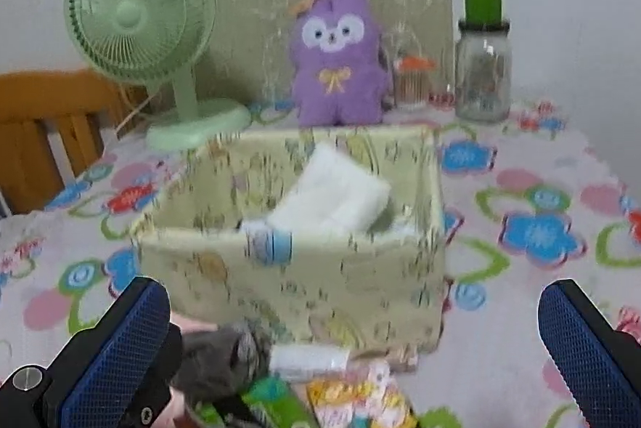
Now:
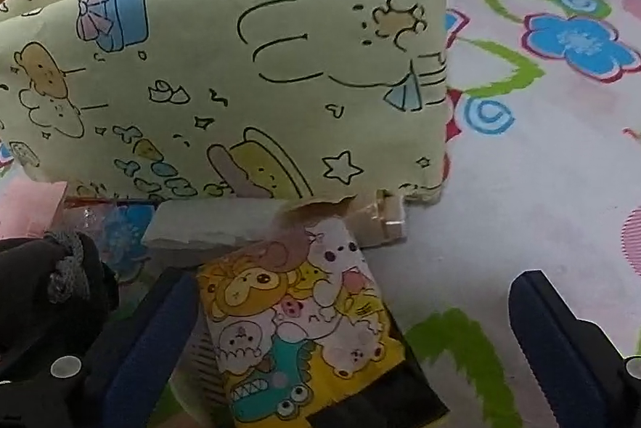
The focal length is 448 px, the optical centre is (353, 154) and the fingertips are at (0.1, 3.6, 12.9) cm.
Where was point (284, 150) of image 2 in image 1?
[353, 322]
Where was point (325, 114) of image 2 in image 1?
[379, 306]
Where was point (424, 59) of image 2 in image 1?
[432, 283]
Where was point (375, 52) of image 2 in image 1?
[408, 281]
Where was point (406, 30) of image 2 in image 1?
[424, 274]
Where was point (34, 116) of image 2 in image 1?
[193, 286]
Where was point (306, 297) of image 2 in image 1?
[368, 397]
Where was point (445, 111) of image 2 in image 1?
[443, 295]
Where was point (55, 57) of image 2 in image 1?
[226, 262]
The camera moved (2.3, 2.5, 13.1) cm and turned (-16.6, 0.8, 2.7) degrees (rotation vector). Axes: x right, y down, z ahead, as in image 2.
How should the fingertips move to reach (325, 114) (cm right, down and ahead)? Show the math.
In image 1: (379, 306)
Lens distortion: too large to triangulate
Depth: about 13.6 cm
Right of the camera = (x - centre x) * depth / focal length = (325 - 353) * 13.6 / 448 = -0.8 cm
Down from the camera = (y - centre y) * depth / focal length = (114 - 154) * 13.6 / 448 = -1.2 cm
From the fingertips = (right, down, depth) - fingertips = (-0.8, -1.2, 13.6) - (0.1, 3.6, 12.9) = (-0.9, -4.8, 0.7) cm
Between the fingers? no
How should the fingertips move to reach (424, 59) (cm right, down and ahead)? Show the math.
In image 1: (432, 283)
Lens distortion: too large to triangulate
Depth: about 12.2 cm
Right of the camera = (x - centre x) * depth / focal length = (424 - 353) * 12.2 / 448 = 1.9 cm
Down from the camera = (y - centre y) * depth / focal length = (59 - 154) * 12.2 / 448 = -2.6 cm
From the fingertips = (right, down, depth) - fingertips = (1.9, -2.6, 12.2) - (0.1, 3.6, 12.9) = (1.8, -6.2, -0.7) cm
Between the fingers? no
